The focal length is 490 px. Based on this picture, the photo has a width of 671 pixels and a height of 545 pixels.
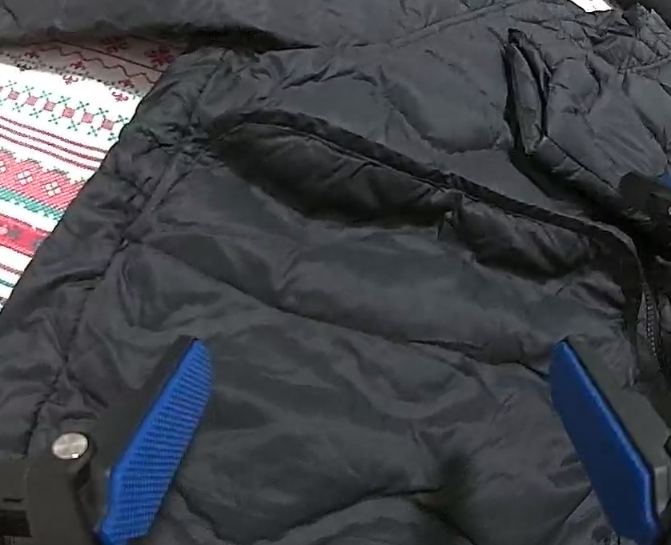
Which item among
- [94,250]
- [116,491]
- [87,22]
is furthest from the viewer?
[87,22]

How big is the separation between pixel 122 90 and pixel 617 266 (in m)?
0.243

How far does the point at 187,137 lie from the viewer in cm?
18.2

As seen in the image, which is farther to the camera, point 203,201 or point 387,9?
point 387,9

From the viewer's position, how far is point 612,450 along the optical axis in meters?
0.075

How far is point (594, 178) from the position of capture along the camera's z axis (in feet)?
0.731

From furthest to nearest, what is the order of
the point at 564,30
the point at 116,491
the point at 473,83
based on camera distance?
1. the point at 564,30
2. the point at 473,83
3. the point at 116,491

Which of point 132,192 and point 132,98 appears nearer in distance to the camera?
point 132,192

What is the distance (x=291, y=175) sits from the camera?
0.175 meters

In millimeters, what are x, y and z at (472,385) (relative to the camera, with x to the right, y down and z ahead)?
(46, 39, 162)

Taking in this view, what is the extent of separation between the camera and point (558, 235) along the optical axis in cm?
18.6

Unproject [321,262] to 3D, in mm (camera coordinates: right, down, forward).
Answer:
(-5, -3, 171)

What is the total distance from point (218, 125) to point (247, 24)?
0.247ft

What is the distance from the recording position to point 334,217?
185 mm

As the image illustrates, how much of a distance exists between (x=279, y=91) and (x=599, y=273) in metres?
0.164

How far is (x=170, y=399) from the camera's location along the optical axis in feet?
0.306

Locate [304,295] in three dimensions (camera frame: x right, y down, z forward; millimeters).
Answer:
(-10, 8, 163)

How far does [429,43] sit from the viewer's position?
0.258 meters

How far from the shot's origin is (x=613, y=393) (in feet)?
0.274

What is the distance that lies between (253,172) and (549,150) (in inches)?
5.86

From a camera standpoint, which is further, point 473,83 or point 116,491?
point 473,83

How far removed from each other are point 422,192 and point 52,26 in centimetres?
19.4

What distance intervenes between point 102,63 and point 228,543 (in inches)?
8.53
